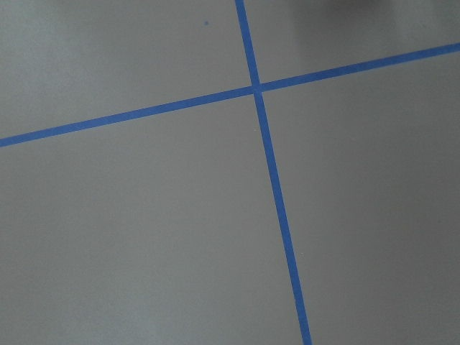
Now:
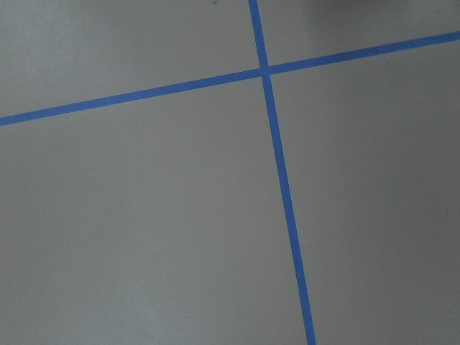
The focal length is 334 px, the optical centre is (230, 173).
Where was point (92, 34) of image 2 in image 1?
[88, 56]
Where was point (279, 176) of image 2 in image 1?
[274, 190]
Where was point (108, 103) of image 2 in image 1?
[106, 123]
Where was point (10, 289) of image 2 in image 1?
[13, 306]
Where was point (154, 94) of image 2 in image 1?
[150, 113]
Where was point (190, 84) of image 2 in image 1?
[184, 102]
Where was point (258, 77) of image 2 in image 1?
[250, 94]
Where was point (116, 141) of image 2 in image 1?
[114, 160]
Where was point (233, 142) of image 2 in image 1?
[228, 158]
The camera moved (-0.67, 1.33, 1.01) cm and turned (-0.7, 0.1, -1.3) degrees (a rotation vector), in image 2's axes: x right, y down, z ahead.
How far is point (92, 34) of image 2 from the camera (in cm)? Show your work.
Match in image 1: (88, 56)
Lens distortion: small
Corrected for the turn = (88, 56) rotated by (0.7, -0.1, 1.3) degrees = (89, 48)
Shift in y = 48 - 34 = 14 px
Pixels from centre = 48 - 173 = -125 px
Depth = (focal length × move down - pixels from centre × move ahead) / shift = (334 × 1.33 - (-125) × 1.01) / 14 = (444.22 - (-126.25)) / 14 = 570.47 / 14 = 40.7 cm
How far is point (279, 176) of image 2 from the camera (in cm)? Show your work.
Match in image 1: (274, 190)
Lens distortion: small
Corrected for the turn = (274, 190) rotated by (0.7, -0.1, 1.3) degrees = (273, 187)
Shift in y = 187 - 176 = 11 px
Pixels from centre = 187 - 173 = 14 px
Depth = (focal length × move down - pixels from centre × move ahead) / shift = (334 × 1.33 - 14 × 1.01) / 11 = (444.22 - 14.14) / 11 = 430.08 / 11 = 39.1 cm
